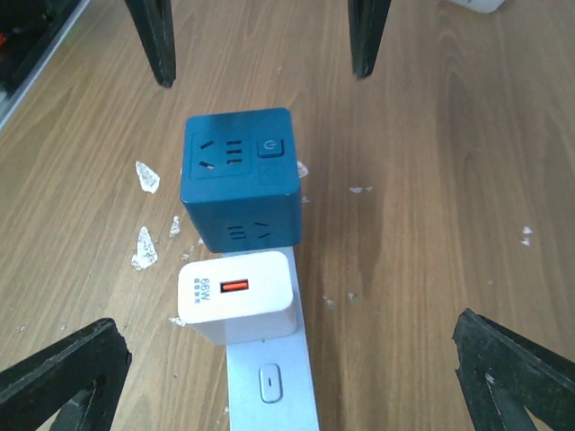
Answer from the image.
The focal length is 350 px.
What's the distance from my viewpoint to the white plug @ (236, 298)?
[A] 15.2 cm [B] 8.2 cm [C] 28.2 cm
[A] 15.2 cm

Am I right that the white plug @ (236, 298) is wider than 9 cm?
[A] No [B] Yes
[A] No

